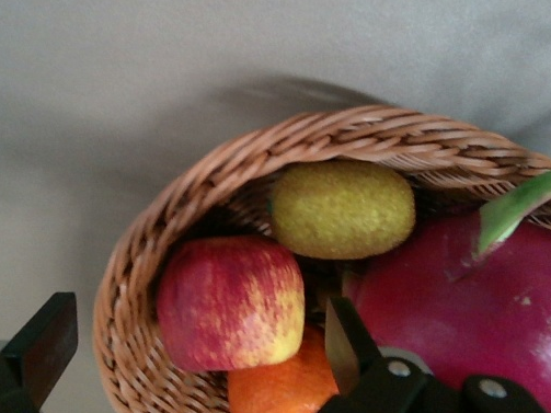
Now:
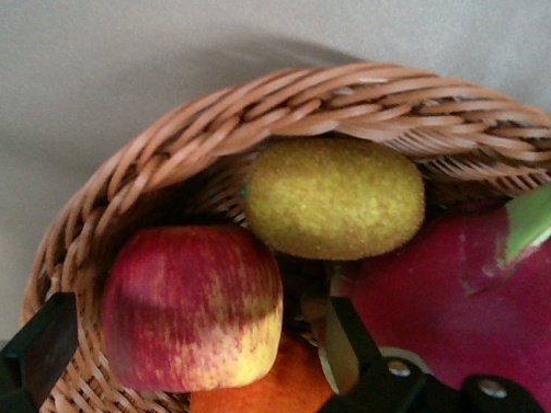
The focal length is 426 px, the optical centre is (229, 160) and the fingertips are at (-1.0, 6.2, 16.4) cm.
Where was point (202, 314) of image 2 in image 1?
[244, 307]
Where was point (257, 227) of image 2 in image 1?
[282, 235]
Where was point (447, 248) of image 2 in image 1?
[434, 246]
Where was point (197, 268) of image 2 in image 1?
[238, 271]
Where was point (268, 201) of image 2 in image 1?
[292, 215]
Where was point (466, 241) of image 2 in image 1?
[448, 240]
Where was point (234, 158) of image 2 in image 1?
[259, 179]
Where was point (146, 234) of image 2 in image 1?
[192, 246]
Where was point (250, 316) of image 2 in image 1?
[281, 307]
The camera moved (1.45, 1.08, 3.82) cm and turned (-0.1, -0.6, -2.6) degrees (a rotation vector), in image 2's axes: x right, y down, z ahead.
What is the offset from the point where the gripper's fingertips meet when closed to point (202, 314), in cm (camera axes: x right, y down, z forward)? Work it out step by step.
Same point in image 1: (244, 307)
Lens distortion: small
Corrected for the turn = (244, 307) rotated by (0.1, 0.6, 2.6) degrees = (242, 307)
Shift in x = 242 - 202 = 40 px
Pixels from centre = 242 - 229 = 13 px
Depth = (focal length · move right - pixels from centre · move ahead) / shift = (426 · 1.45 - 13 · 3.82) / 40 = (617.7 - 49.66) / 40 = 568.04 / 40 = 14.2 cm
Right of the camera = (x - centre x) · depth / focal length = (202 - 229) · 14.2 / 426 = -0.9 cm
Down from the camera = (y - centre y) · depth / focal length = (314 - 160) · 14.2 / 426 = 5.1 cm
From the fingertips = (right, down, depth) - fingertips = (-0.9, 5.1, 14.2) - (-1.0, 6.2, 16.4) = (0.1, -1.1, -2.2) cm
Between the fingers? maybe
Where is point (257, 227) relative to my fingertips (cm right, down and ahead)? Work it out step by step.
Same point in image 1: (282, 235)
Lens distortion: small
Corrected for the turn = (282, 235) rotated by (0.1, 0.6, 2.6) degrees = (283, 237)
Shift in x = 283 - 257 = 26 px
Pixels from centre = 283 - 229 = 54 px
Depth = (focal length · move right - pixels from centre · move ahead) / shift = (426 · 1.45 - 54 · 3.82) / 26 = (617.7 - 206.28) / 26 = 411.42 / 26 = 15.8 cm
Right of the camera = (x - centre x) · depth / focal length = (257 - 229) · 15.8 / 426 = 1.0 cm
Down from the camera = (y - centre y) · depth / focal length = (227 - 160) · 15.8 / 426 = 2.5 cm
From the fingertips = (right, down, depth) - fingertips = (1.0, 2.5, 15.8) - (-1.0, 6.2, 16.4) = (2.0, -3.7, -0.6) cm
Between the fingers? no
